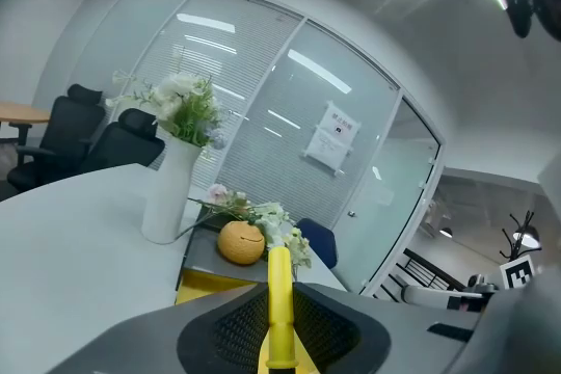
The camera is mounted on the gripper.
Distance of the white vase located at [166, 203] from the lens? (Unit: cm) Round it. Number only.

29

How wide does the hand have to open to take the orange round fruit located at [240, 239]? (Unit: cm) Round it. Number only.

9

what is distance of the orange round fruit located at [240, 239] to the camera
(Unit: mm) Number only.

282

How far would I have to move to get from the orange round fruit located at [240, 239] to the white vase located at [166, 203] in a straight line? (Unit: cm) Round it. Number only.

18

